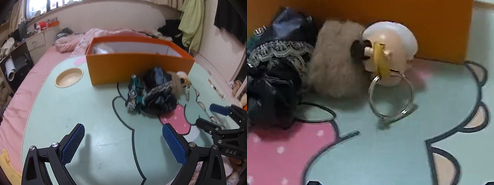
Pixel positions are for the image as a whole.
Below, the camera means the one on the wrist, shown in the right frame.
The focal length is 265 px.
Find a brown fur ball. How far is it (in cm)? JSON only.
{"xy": [334, 64], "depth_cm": 16.0}
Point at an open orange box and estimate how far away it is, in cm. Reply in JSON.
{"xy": [351, 6], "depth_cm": 17.8}
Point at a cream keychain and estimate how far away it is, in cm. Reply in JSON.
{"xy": [392, 41], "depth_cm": 15.5}
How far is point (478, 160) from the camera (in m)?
0.146
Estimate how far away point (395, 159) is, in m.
0.149
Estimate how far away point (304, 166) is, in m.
0.148
